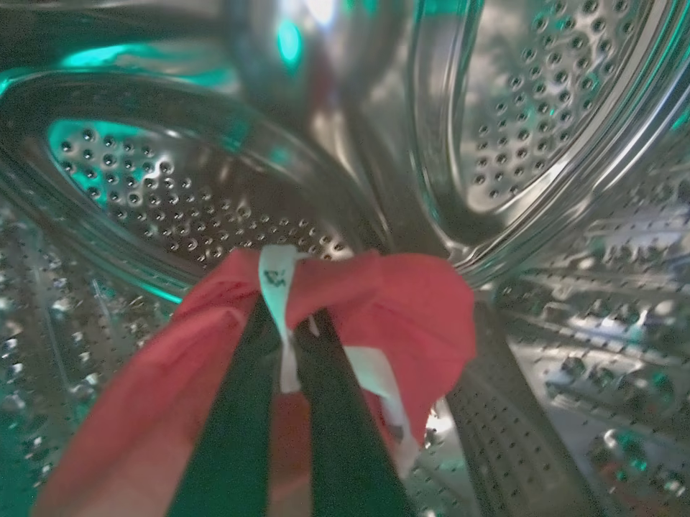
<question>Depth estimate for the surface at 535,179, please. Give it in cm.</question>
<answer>32.2 cm, roughly.</answer>
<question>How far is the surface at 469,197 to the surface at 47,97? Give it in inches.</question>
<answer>They're about 13.3 in apart.</answer>
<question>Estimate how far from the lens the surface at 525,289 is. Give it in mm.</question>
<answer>It's about 331 mm away.</answer>
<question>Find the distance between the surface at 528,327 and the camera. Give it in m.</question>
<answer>0.312 m or so.</answer>
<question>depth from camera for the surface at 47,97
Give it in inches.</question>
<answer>That's 8.1 in.</answer>
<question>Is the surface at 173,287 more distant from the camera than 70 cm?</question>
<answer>No.</answer>
